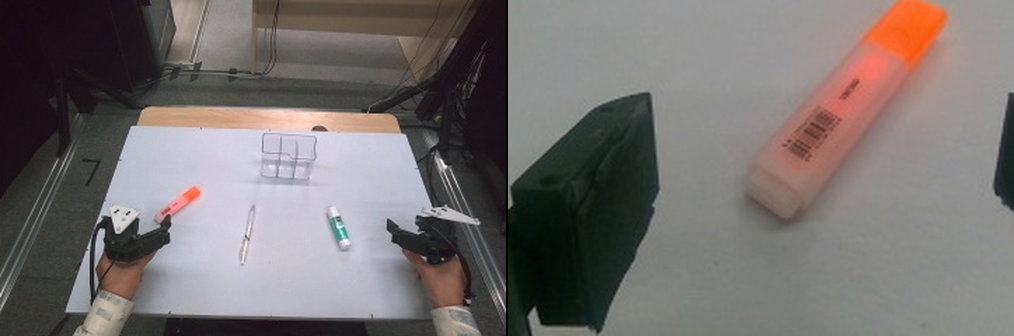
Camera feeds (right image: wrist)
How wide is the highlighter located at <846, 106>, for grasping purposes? 2.4 centimeters
